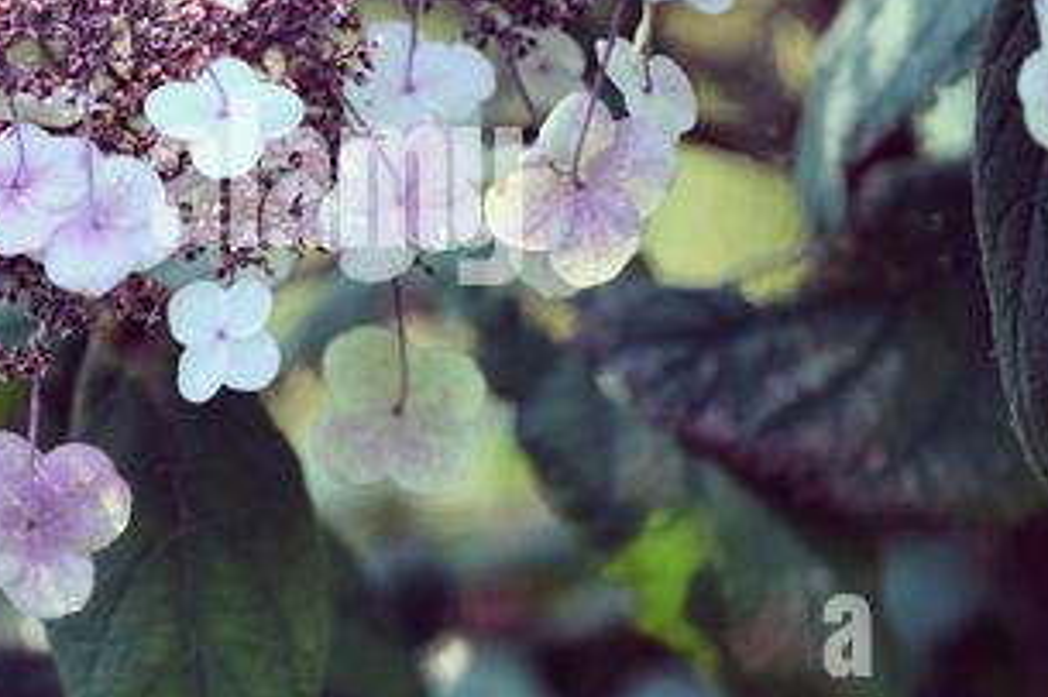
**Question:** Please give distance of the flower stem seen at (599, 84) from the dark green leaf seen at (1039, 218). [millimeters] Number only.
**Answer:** 68

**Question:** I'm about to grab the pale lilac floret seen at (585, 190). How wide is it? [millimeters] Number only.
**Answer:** 26

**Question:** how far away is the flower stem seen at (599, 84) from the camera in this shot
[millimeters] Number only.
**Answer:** 561

